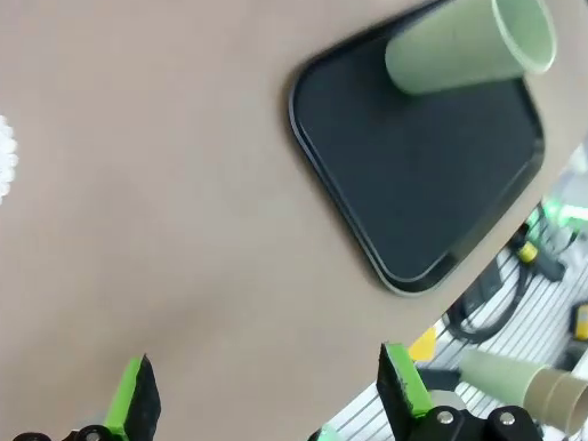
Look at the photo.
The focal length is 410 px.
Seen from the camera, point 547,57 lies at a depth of 11.0 inches.
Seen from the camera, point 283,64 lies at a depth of 14.0 inches.
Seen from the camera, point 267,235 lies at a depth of 14.0 inches.
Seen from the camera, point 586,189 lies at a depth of 27.1 inches.
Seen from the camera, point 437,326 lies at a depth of 24.6 inches.
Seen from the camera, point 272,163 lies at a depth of 14.0 inches.
